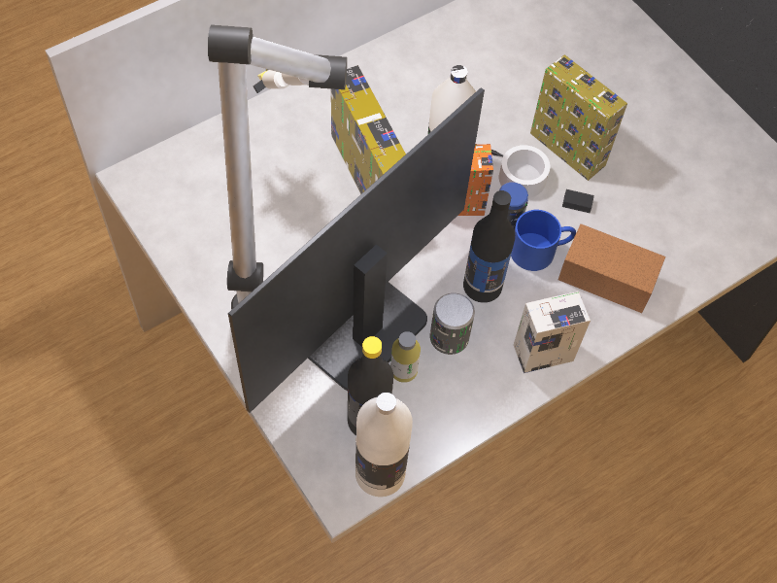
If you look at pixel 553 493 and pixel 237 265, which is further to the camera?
pixel 553 493

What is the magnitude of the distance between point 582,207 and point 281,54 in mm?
795

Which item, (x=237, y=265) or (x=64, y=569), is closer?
(x=237, y=265)

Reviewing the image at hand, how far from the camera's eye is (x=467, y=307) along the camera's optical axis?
78.25 inches

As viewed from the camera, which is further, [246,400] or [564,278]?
[564,278]

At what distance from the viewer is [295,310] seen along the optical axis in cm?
175.4

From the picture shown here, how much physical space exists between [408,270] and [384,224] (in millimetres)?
336

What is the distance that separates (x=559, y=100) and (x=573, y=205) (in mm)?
210

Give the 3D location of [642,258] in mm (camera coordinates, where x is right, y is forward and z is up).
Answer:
(478, 2088, 61)

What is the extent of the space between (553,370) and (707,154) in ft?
2.032

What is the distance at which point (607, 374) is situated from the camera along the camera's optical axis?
9.250 feet

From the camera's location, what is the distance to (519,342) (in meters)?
2.032

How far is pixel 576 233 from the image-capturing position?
6.924 ft

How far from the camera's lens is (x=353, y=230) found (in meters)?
1.733

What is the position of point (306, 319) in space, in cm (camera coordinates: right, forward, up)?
(-13.4, 181.5, -4.5)

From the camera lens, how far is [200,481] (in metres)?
2.643

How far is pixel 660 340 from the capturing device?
2.873 m
